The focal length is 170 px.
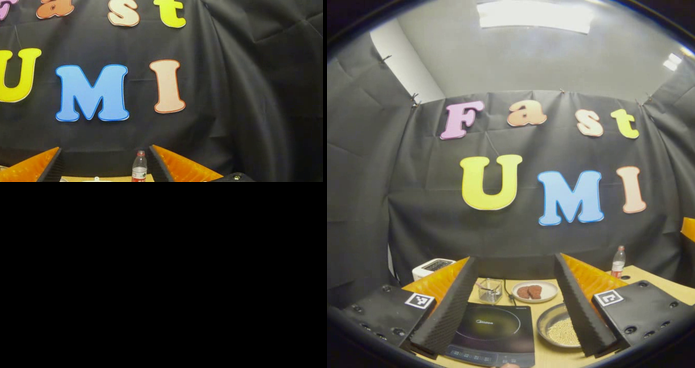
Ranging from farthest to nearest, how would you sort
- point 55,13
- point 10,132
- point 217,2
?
point 217,2
point 55,13
point 10,132

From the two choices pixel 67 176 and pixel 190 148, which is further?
pixel 190 148

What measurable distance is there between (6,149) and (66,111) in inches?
17.00

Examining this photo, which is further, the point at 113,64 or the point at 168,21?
the point at 168,21

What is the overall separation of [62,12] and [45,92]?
1.726 ft

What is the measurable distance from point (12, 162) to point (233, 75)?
1.282 meters

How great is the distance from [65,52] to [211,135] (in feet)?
3.002

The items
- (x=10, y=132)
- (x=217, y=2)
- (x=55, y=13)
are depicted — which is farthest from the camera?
(x=217, y=2)

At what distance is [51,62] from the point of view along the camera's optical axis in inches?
26.93

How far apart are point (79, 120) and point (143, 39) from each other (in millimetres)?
572

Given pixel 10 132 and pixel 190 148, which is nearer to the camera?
pixel 10 132

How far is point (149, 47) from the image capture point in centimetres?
86.3

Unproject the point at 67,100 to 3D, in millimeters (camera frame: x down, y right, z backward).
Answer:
(56, -430, -695)

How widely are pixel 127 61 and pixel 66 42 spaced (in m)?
0.336

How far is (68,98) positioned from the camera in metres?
0.697

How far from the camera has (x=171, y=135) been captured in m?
0.846

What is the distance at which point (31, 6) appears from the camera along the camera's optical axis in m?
0.652

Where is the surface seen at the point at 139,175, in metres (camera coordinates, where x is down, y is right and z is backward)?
(0.392, -0.062, -0.609)

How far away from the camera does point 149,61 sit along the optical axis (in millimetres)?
852

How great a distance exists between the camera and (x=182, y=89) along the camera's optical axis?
2.916 ft

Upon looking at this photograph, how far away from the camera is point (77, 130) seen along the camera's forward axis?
0.698 metres

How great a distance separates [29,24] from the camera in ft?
2.109

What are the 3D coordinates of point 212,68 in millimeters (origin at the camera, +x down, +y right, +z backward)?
(-131, 298, -922)
